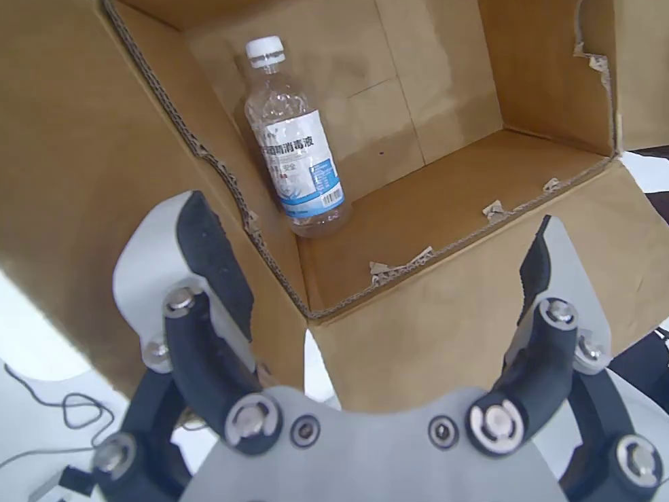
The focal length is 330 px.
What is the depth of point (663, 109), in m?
0.240
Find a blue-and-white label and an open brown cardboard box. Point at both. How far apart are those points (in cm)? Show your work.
Blue-and-white label: at (296, 174), depth ≈ 29.0 cm
Open brown cardboard box: at (538, 64), depth ≈ 31.1 cm
Gap in the image plane ≈ 25.4 cm
Depth gap = 31.1 - 29.0 = 2.1 cm
Distance = √(gap in the image plane² + depth gap²) = √(25.4² + 2.1²) = 25.5 cm
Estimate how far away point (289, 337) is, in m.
0.200
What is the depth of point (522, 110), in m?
0.363
